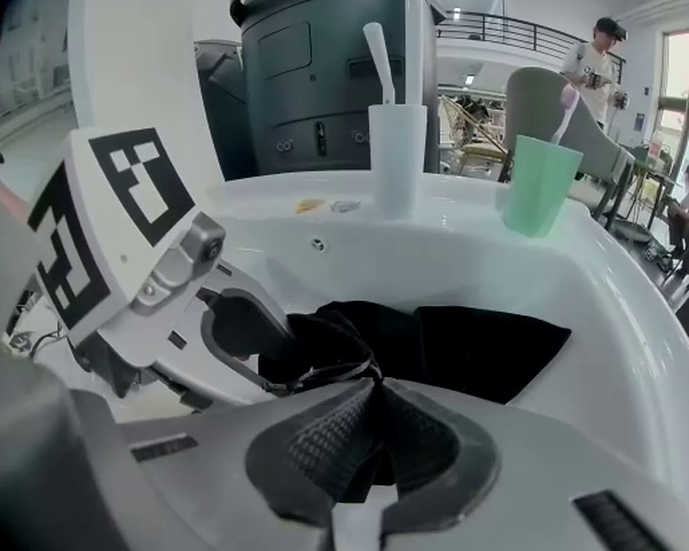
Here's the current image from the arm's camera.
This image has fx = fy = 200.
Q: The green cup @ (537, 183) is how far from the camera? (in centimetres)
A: 12.1 centimetres
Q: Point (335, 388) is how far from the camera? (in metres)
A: 0.096 metres
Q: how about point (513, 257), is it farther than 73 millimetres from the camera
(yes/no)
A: Yes
